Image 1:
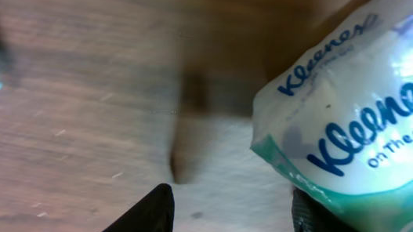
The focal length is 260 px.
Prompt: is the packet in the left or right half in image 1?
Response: right

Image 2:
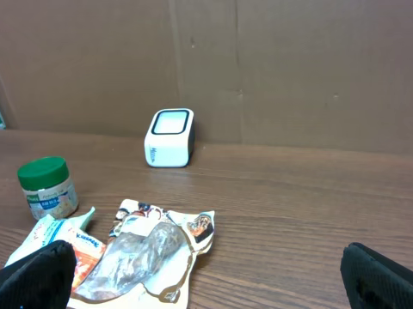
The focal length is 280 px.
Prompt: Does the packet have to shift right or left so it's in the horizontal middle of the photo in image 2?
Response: right

